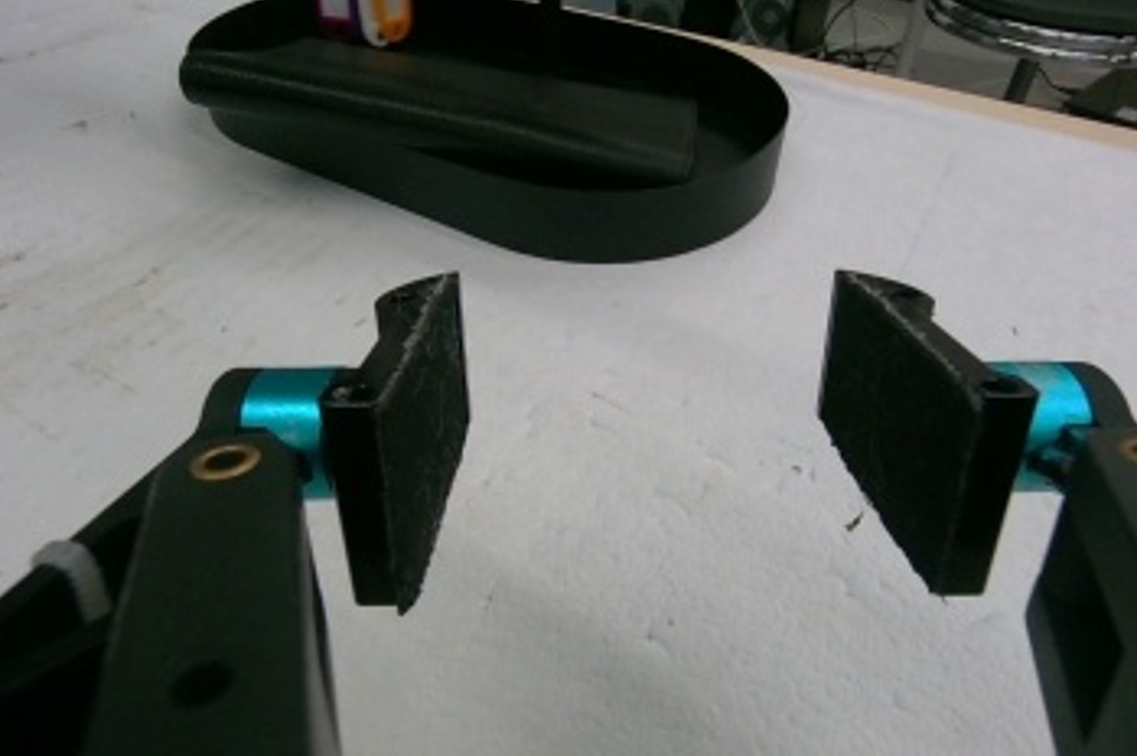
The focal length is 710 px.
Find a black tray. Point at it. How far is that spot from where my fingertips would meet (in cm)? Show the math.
Where the fingertips would meet: at (644, 418), depth ≈ 11.2 cm
Black tray: at (558, 193), depth ≈ 23.8 cm
Ahead = object depth - fingertip depth = 23.8 - 11.2 = 12.6 cm
Right of the fingertips ≈ -1.9 cm
Down from the fingertips ≈ -6.6 cm
Straight-line distance = √(ahead² + right² + down²) = √(12.6² + (-1.9)² + (-6.6)²) = 14.4 cm
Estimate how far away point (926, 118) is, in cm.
34.8
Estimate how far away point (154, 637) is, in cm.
5.3
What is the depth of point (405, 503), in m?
0.09
